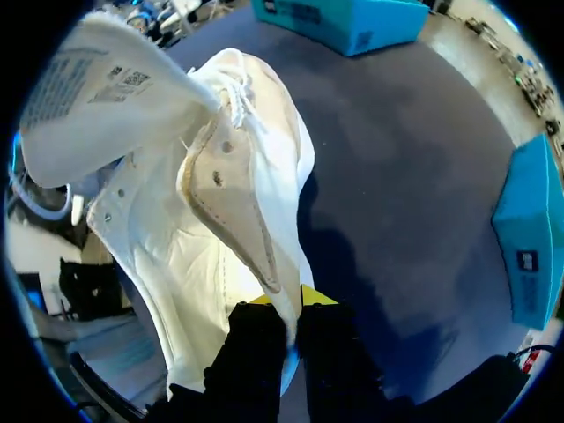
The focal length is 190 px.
**Question:** What distance separates point (392, 240) from the camera? (in inches) Leave out the unit.
**Answer:** 8.3

**Question:** How far does point (401, 307) lie from the point of view of this shot? (in inches) Leave out the unit.
**Answer:** 7.8

**Question:** Quick one: point (314, 109) or point (415, 282), which is farther out from the camera?
**Answer:** point (314, 109)

**Question:** the depth at point (341, 137)? (in inches) Leave out the unit.
**Answer:** 9.1

